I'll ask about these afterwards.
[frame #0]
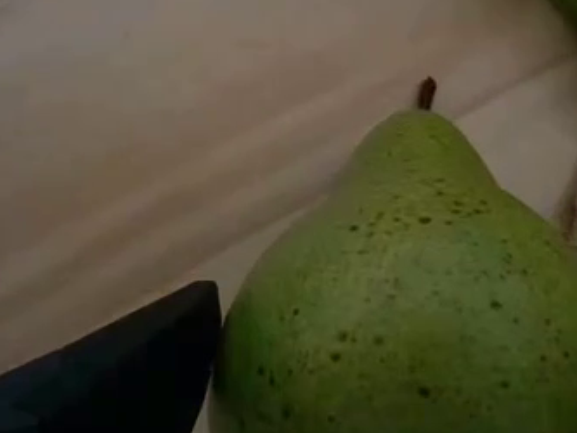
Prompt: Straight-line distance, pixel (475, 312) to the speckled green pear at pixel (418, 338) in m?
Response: 0.009 m

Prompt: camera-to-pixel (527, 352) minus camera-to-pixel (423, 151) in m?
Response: -0.024 m

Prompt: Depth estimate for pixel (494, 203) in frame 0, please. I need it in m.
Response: 0.087 m

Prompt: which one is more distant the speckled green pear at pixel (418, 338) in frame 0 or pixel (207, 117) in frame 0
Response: pixel (207, 117) in frame 0

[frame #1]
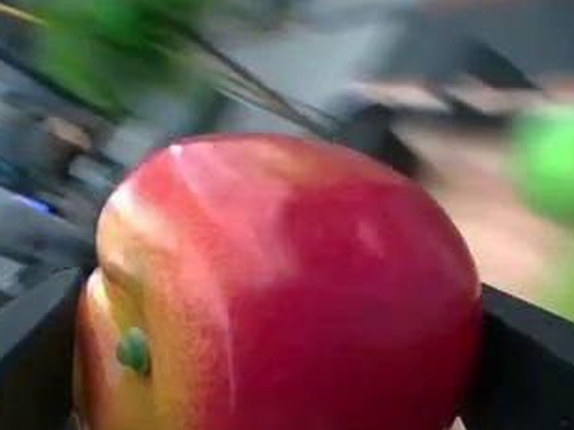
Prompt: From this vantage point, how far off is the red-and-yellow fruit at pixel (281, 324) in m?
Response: 0.074 m

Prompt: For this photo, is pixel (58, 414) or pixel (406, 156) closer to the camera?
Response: pixel (58, 414)

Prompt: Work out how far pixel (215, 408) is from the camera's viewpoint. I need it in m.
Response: 0.073 m

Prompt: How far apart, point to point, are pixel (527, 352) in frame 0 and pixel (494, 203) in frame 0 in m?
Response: 0.025 m

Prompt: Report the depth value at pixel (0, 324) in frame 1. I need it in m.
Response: 0.076 m

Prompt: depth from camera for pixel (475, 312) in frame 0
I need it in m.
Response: 0.075 m

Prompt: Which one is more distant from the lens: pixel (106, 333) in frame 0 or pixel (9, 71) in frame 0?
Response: pixel (9, 71) in frame 0

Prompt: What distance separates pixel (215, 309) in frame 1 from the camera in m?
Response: 0.074 m

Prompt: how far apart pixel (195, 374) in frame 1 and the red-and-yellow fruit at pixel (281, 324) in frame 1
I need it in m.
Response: 0.012 m

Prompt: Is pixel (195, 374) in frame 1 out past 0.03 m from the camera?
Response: yes

